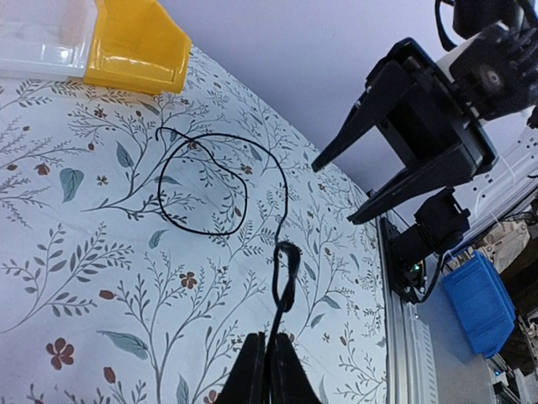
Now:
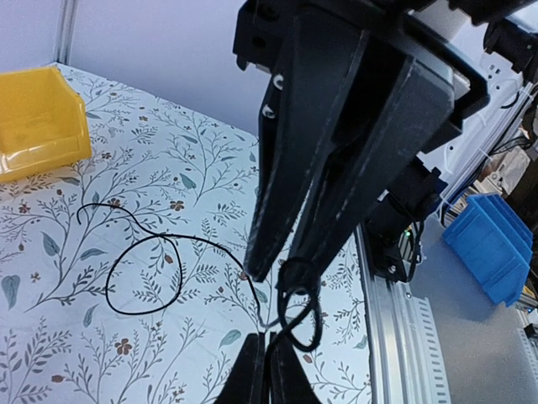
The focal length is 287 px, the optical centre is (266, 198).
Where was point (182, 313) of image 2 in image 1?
[247, 265]
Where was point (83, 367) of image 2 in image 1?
[141, 289]
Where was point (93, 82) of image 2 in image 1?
hidden
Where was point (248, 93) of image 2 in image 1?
[312, 98]
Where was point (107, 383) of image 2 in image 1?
[165, 314]
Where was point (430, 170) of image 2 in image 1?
[460, 211]
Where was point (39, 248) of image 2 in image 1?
[112, 155]
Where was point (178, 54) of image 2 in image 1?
[260, 41]
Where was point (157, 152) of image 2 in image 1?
[230, 118]
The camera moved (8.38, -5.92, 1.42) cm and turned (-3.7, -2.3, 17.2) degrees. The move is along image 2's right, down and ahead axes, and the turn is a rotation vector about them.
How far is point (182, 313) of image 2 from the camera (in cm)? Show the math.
Match in image 1: (247, 265)
Lens distortion: too large to triangulate
Estimated depth ≈ 23.5 cm
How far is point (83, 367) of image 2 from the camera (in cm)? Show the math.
Match in image 1: (141, 289)
Lens distortion: too large to triangulate
Estimated depth ≈ 16.1 cm
